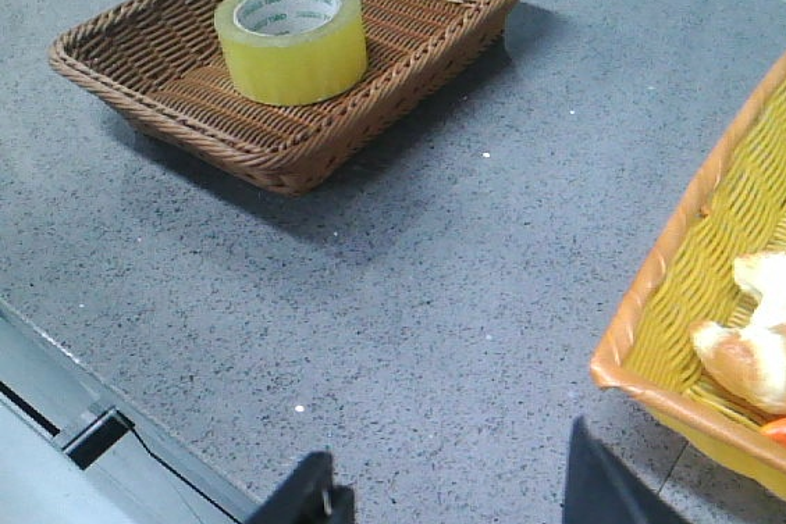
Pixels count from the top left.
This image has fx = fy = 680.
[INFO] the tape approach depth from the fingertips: 428 millimeters
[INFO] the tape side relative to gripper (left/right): left
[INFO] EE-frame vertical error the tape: 71 millimeters up
